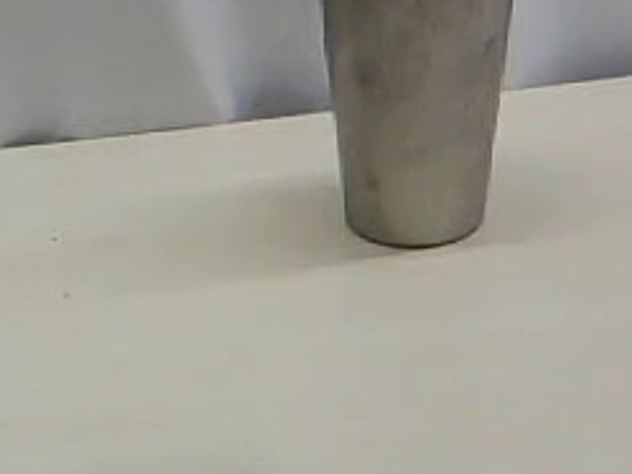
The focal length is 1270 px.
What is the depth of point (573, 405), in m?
0.444
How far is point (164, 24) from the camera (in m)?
0.658
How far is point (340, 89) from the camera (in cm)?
52.7
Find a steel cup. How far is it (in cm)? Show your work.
Position in the image: (420, 50)
Opposite edges: (325, 55), (506, 55)
Span in the image = 506 - 325 = 181 px
Physical span: about 7.2 cm
Depth = focal length * physical span / span in the image = 1270 * 7.2 / 181 = 50.5 cm
